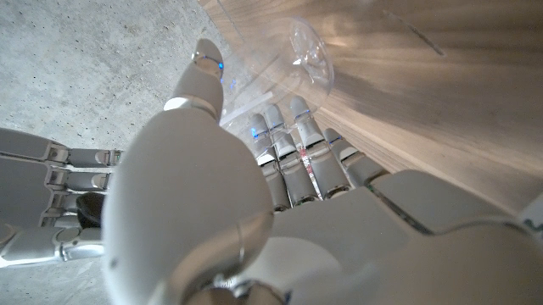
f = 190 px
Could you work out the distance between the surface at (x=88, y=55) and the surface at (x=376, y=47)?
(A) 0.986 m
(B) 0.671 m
B
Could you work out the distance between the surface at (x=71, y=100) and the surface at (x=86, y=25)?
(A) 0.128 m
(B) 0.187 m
B
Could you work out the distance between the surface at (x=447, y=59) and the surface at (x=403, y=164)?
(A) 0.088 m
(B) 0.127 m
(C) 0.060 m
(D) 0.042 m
B
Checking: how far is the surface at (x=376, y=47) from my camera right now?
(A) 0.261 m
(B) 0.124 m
B
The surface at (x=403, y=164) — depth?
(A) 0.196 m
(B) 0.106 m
A
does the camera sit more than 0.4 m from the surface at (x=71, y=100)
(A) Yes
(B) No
A
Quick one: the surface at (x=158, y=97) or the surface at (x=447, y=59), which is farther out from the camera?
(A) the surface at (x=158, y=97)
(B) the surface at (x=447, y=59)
A
